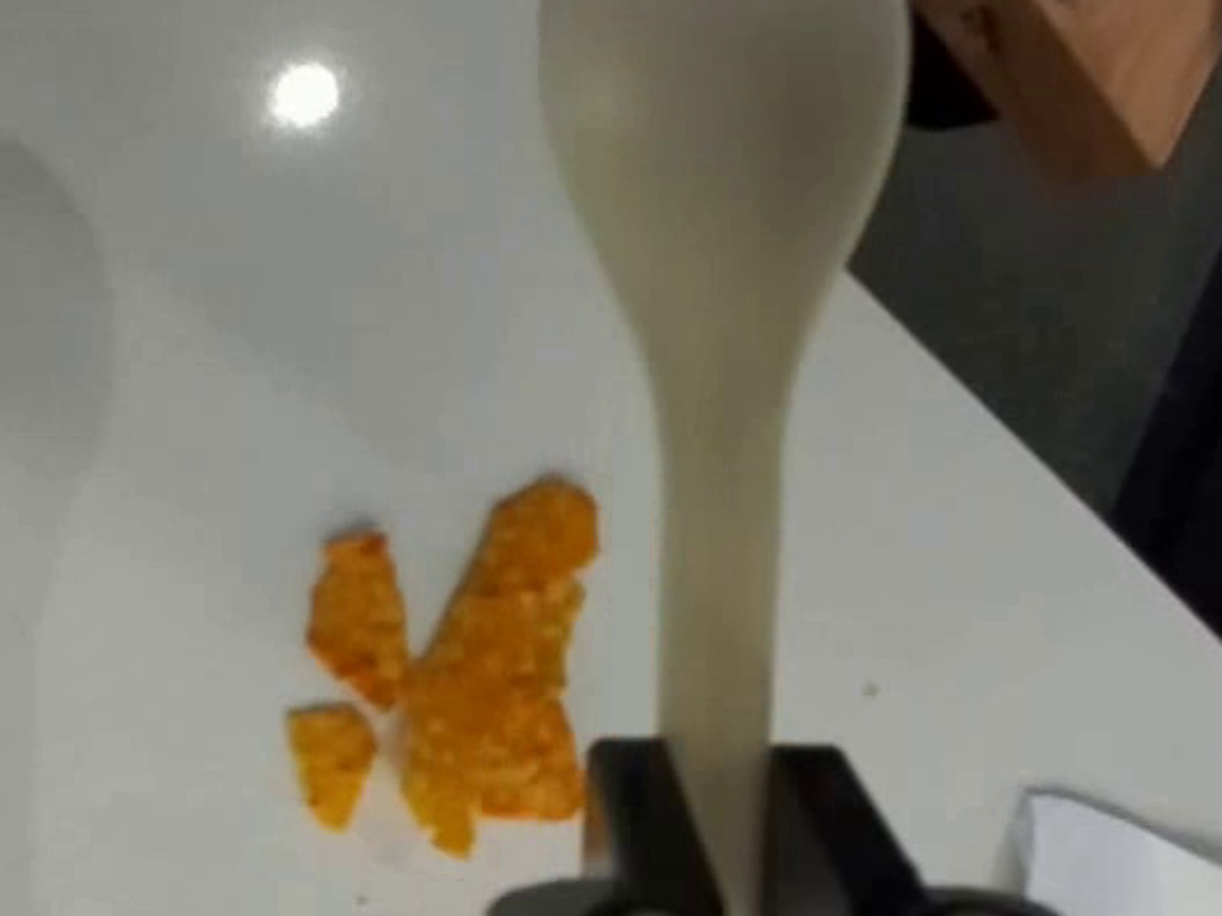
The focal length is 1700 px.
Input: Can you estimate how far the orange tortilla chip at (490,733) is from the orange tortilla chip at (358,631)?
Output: About 1.0 inches apart.
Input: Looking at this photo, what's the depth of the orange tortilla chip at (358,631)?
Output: 9.4 inches from the camera.
